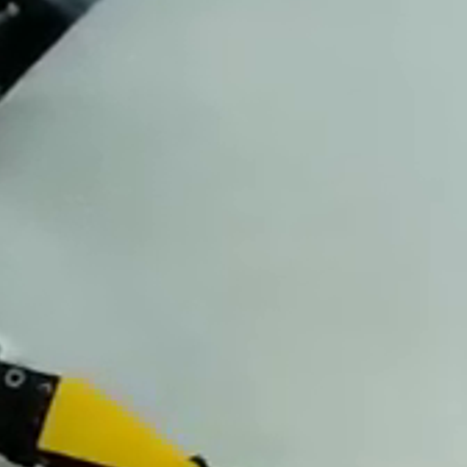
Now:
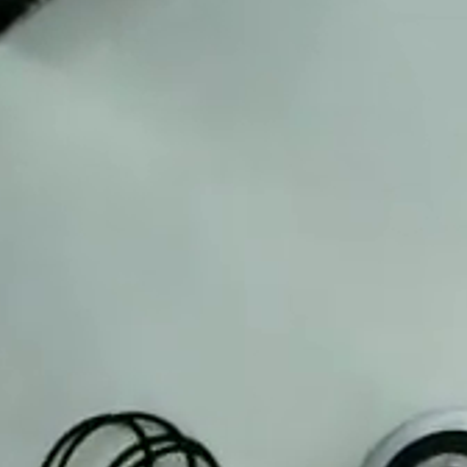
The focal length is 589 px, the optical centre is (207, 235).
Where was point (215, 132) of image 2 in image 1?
[67, 275]
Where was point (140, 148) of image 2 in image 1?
[13, 301]
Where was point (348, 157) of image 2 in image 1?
[164, 275]
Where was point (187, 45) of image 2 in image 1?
[45, 198]
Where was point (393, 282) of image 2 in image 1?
[200, 374]
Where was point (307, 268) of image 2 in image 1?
[137, 377]
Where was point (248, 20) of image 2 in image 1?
[90, 165]
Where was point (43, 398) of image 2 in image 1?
out of view
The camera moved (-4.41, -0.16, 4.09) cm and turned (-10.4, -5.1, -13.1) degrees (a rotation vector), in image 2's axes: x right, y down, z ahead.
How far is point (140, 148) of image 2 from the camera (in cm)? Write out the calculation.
Match in image 1: (13, 301)
Lens distortion: too large to triangulate
Estimated depth ≈ 26.7 cm
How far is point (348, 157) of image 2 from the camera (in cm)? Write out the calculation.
Match in image 1: (164, 275)
Lens distortion: small
Corrected for the turn = (164, 275) rotated by (10.4, 5.1, 13.1) degrees = (220, 164)
Disparity in x = 220 - 348 = -128 px
Pixels from centre = 220 - 207 = 13 px
Depth = (focal length × move right - pixels from centre × move ahead) / disparity = (589 × (-4.41) - 13 × 4.09) / (-128) = (-2597.49 - 53.17) / (-128) = -2650.66 / (-128) = 20.7 cm
